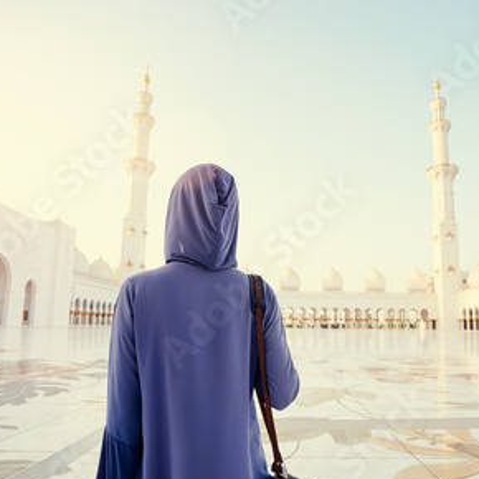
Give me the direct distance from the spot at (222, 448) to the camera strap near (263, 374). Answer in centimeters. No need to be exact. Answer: Approximately 23 cm.
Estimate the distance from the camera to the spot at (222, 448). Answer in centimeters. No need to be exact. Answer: Approximately 132 cm.
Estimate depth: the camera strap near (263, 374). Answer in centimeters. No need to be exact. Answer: Approximately 134 cm.
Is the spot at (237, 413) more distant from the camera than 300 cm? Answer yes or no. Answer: No.
